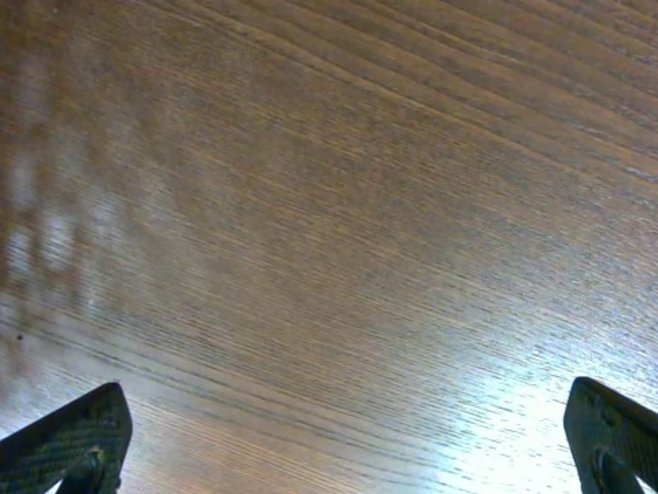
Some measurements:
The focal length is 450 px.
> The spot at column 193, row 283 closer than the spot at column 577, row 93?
No.
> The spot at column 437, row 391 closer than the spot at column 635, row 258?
No.
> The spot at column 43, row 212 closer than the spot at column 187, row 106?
No.
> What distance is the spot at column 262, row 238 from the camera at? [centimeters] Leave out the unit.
18.6
